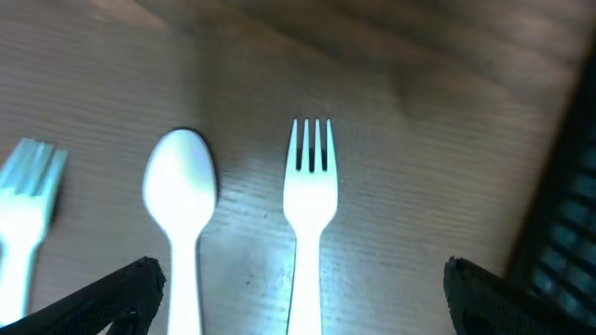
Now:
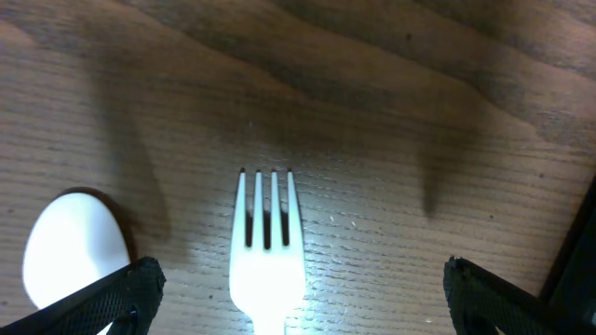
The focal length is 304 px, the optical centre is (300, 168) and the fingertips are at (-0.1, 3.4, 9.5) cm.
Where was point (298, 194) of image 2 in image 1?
[333, 134]
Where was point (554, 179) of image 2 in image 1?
[525, 133]
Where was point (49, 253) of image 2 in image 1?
[162, 171]
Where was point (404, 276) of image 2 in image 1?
[409, 208]
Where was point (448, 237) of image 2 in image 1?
[443, 177]
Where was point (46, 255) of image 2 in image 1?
[160, 172]
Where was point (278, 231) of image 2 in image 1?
[319, 160]
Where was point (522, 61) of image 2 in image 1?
[494, 43]
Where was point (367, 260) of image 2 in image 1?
[381, 192]
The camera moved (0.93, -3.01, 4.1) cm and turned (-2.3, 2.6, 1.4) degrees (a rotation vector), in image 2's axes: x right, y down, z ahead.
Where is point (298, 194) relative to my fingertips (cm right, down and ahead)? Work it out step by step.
Match in image 1: (333, 134)
Lens distortion: small
With the camera's turn undone = (333, 134) rotated by (2.3, -2.6, -1.4) degrees = (318, 121)
Disparity in y = 121 - 194 = -73 px
Pixels from centre = 121 - 168 = -47 px
Depth = (focal length · move down - pixels from centre · move ahead) / disparity = (304 · (-3.01) - (-47) · 4.1) / (-73) = (-915.04 - (-192.7)) / (-73) = -722.34 / (-73) = 9.9 cm
Right of the camera = (x - centre x) · depth / focal length = (298 - 300) · 9.9 / 304 = -0.1 cm
Down from the camera = (y - centre y) · depth / focal length = (194 - 168) · 9.9 / 304 = 0.8 cm
From the fingertips = (right, down, depth) - fingertips = (-0.1, 0.8, 9.9) - (-0.1, 3.4, 9.5) = (0.0, -2.6, 0.4) cm
Between the fingers? no
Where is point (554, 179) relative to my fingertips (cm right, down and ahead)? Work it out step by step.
Match in image 1: (525, 133)
Lens distortion: small
With the camera's turn undone = (525, 133) rotated by (2.3, -2.6, -1.4) degrees = (504, 117)
Disparity in y = 117 - 179 = -62 px
Pixels from centre = 117 - 168 = -51 px
Depth = (focal length · move down - pixels from centre · move ahead) / disparity = (304 · (-3.01) - (-51) · 4.1) / (-62) = (-915.04 - (-209.1)) / (-62) = -705.94 / (-62) = 11.4 cm
Right of the camera ≈ 9.7 cm
Down from the camera ≈ 0.4 cm
From the fingertips = (right, down, depth) - fingertips = (9.7, 0.4, 11.4) - (-0.1, 3.4, 9.5) = (9.8, -3.0, 1.9) cm
Between the fingers? no
